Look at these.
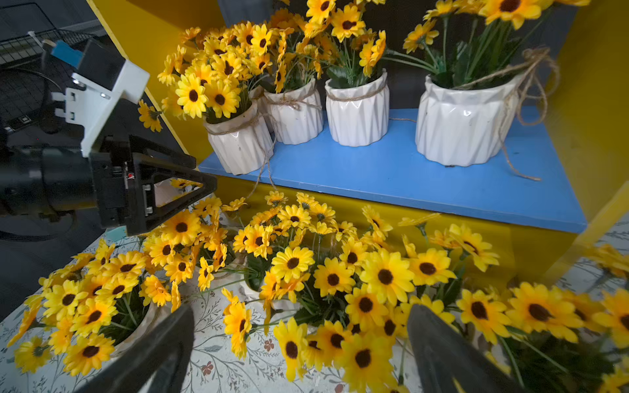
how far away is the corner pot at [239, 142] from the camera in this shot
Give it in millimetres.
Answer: 322
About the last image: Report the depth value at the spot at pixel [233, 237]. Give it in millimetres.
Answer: 308
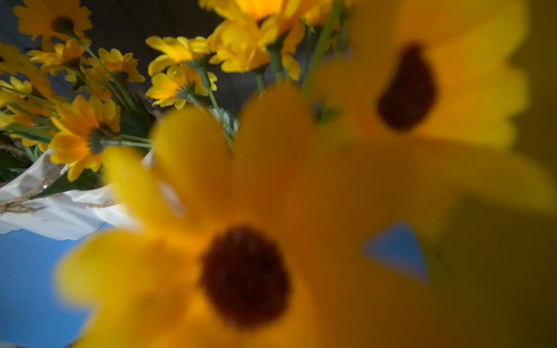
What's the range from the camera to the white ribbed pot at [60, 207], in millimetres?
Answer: 173
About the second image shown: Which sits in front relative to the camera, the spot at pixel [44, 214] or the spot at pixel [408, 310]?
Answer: spot at pixel [408, 310]
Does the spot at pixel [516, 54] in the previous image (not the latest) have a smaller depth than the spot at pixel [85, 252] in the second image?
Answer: Nope.
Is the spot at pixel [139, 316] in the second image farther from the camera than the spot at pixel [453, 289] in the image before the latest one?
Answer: Nope.
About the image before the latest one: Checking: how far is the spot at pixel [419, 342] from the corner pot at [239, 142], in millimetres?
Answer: 300
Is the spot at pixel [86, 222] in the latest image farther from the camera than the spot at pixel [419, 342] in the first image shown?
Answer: Yep.
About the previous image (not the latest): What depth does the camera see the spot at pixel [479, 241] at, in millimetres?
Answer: 184
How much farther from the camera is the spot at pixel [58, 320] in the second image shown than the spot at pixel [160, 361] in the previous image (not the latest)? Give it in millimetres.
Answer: 91
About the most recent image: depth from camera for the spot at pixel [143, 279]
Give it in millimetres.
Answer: 70
